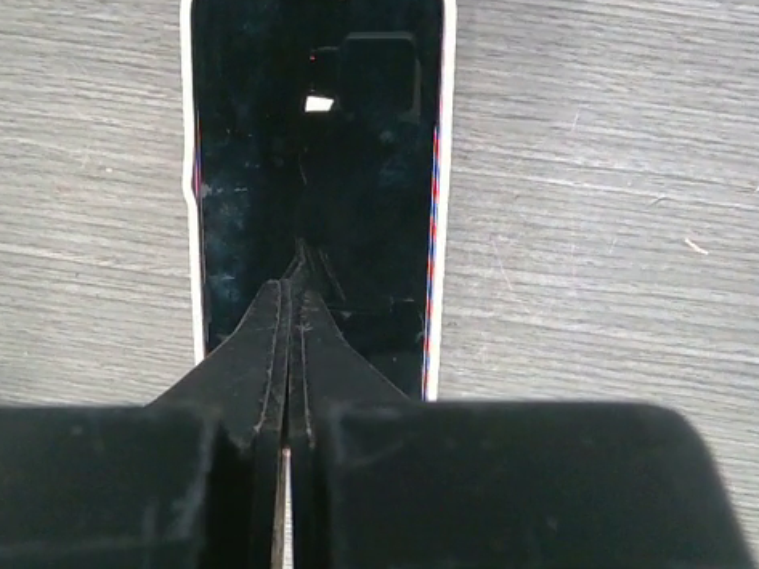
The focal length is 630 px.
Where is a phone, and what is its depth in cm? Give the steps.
Pixel: (318, 60)
Opposite edges: (183, 176), (448, 176)
Size in the image = 448 - 183 = 265 px
True size: about 7.8 cm
Distance from the camera = focal length * true size / size in the image = 630 * 7.8 / 265 = 18.5 cm
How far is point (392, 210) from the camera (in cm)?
18.6
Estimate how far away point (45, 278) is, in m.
0.207
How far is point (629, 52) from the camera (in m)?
0.178
